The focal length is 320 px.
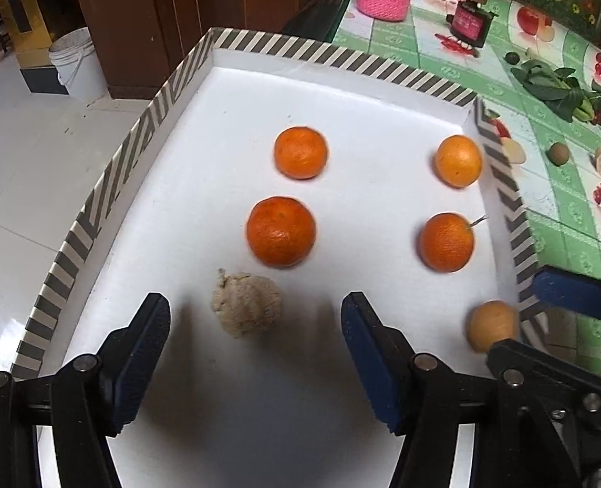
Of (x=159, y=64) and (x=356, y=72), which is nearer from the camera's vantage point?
(x=356, y=72)

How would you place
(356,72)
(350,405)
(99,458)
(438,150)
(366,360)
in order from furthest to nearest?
(356,72)
(438,150)
(350,405)
(366,360)
(99,458)

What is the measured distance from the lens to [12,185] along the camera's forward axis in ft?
3.459

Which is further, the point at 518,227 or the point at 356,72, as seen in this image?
the point at 356,72

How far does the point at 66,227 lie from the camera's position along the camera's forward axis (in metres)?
0.984

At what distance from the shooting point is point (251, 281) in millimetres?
134

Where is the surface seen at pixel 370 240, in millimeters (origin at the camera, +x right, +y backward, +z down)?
(38, -172, -1)

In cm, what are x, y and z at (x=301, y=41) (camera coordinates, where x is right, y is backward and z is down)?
(0.5, -20.5, -14.8)

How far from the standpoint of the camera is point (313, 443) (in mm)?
120

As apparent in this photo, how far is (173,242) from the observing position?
0.153 m

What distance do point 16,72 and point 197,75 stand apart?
2914 mm

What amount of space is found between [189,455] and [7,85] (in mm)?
2906

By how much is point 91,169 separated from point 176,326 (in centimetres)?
132.8

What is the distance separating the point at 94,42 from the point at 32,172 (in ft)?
2.269

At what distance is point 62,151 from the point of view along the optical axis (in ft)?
3.830

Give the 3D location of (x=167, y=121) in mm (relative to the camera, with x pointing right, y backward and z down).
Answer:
(-80, -174, -74)

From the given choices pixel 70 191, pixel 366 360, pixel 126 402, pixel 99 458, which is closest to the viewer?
pixel 99 458

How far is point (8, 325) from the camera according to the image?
766mm

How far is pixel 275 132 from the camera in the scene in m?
0.201

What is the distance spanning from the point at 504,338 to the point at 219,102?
0.227m

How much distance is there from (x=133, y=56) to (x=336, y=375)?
154.4cm

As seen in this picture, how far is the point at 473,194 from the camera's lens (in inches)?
7.98
